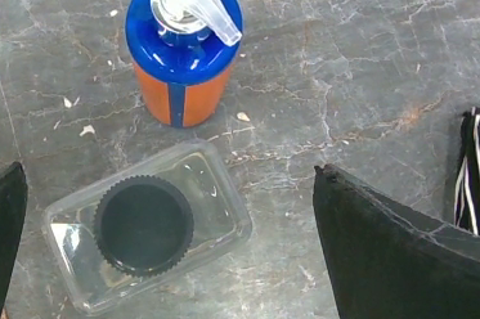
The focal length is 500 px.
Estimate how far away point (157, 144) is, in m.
0.357
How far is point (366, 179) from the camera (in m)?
0.352
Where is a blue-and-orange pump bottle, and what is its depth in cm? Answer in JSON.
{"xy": [183, 21], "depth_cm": 20.4}
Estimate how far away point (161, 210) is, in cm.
17.3
